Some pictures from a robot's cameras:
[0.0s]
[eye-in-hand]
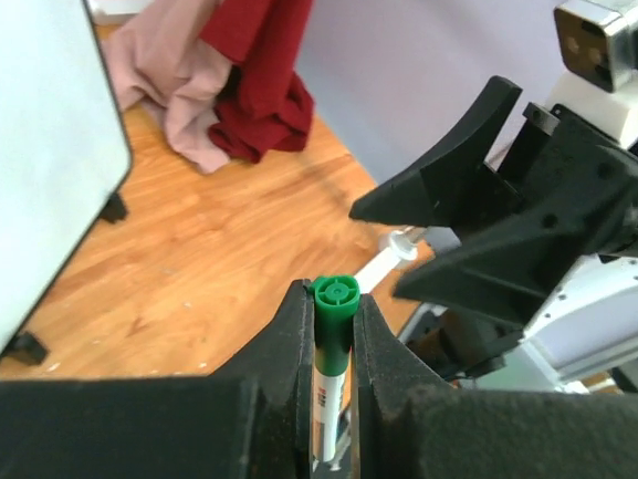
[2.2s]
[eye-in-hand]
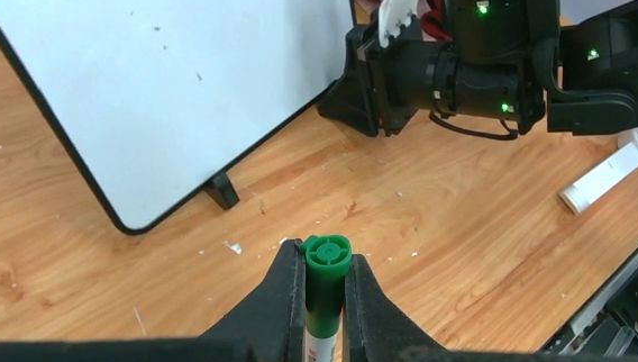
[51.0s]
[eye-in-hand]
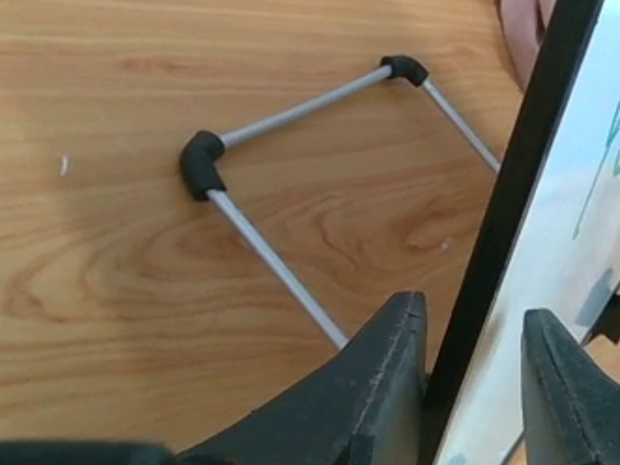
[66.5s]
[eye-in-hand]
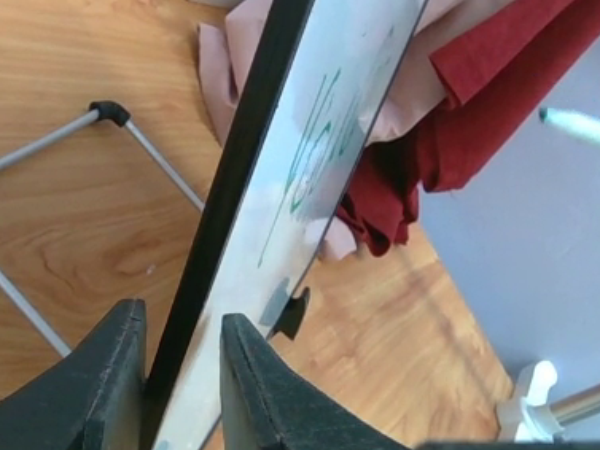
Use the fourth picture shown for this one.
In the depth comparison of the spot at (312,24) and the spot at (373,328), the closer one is the spot at (312,24).
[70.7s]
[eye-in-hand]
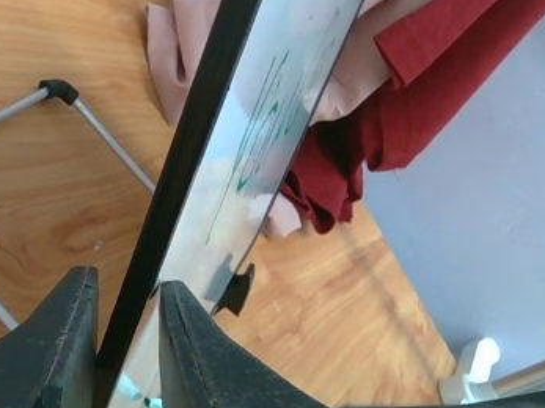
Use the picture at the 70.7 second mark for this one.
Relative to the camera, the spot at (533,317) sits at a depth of 85.6 centimetres.
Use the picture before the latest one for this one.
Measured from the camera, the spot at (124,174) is 36.9 centimetres away.
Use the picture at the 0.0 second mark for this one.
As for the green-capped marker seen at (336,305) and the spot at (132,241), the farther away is the spot at (132,241).
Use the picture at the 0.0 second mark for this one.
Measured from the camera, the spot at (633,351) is 74.6 centimetres away.
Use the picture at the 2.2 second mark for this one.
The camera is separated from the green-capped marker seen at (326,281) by 11.8 centimetres.
